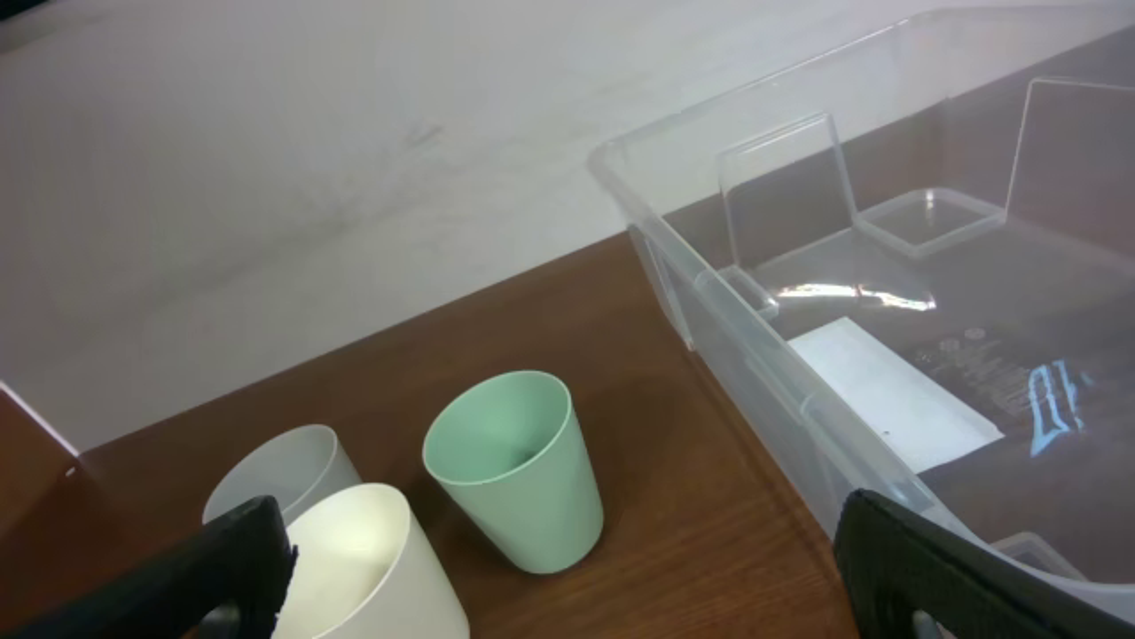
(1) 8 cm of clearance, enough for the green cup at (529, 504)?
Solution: yes
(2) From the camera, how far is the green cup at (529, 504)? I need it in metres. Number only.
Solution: 0.257
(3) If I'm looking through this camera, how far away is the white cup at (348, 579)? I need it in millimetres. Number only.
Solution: 283
